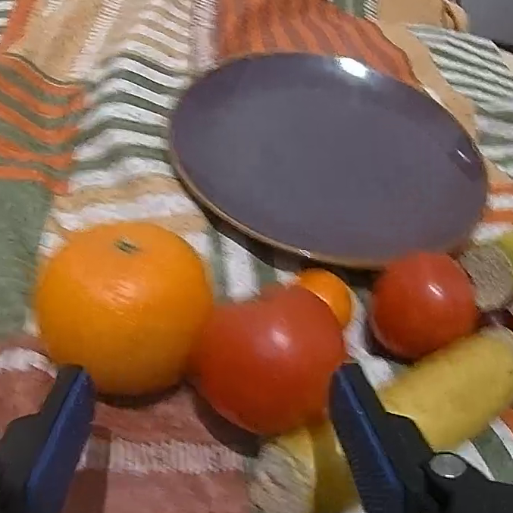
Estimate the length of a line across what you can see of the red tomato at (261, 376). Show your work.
True size ≈ 4.9 cm
Edges: (239, 427), (302, 286)
Size in pixels = √((302 - 239)² + (427 - 286)²) = 154 px
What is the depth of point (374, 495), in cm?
7.8
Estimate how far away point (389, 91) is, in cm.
30.5
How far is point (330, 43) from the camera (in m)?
0.360
